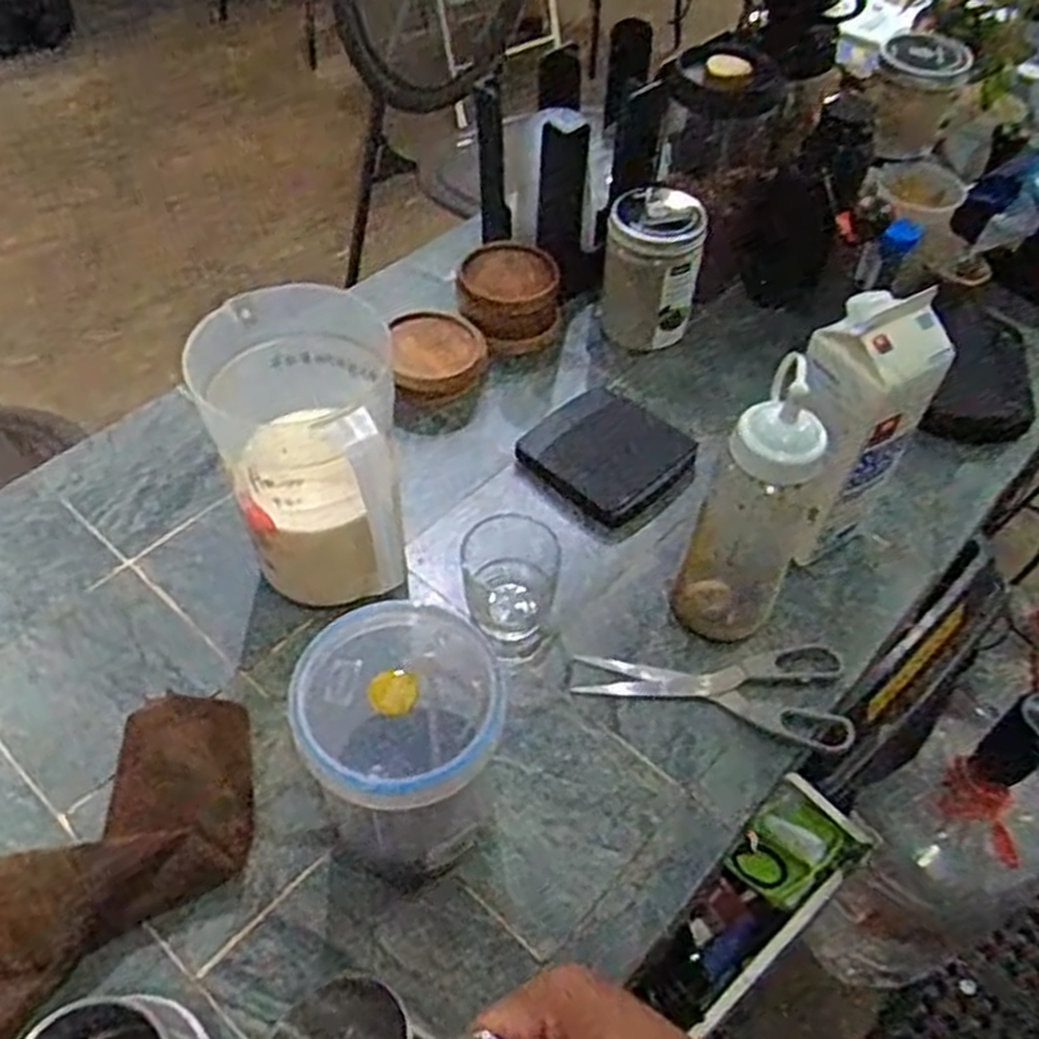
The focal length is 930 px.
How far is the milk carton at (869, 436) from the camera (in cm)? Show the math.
Opposite edges: (935, 294), (795, 555)
True span across the line of sight ≈ 21.9 cm
Span in pixels = sqrt((935 - 795)^2 + (555 - 294)^2) = 296 px
Distance = focal length * true span / span in pixels = 930 * 21.9 / 296 = 68.8 cm
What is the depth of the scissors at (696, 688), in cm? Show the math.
Opposite edges: (573, 657), (853, 724)
True span across the line of sight ≈ 21.1 cm
Span in pixels = sqrt((853 - 573)^2 + (724 - 657)^2) = 288 px
Distance = focal length * true span / span in pixels = 930 * 21.1 / 288 = 68.1 cm
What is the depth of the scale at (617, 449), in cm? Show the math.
Opposite edges: (553, 410), (660, 495)
True span across the line of sight ≈ 11.8 cm
Span in pixels = sqrt((660 - 553)^2 + (495 - 410)^2) = 137 px
Distance = focal length * true span / span in pixels = 930 * 11.8 / 137 = 80.1 cm
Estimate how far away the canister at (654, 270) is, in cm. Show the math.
Opposite edges: (662, 186), (643, 353)
True span across the line of sight ≈ 16.1 cm
Span in pixels = sqrt((662 - 643)^2 + (353 - 186)^2) = 168 px
Distance = focal length * true span / span in pixels = 930 * 16.1 / 168 = 89.1 cm
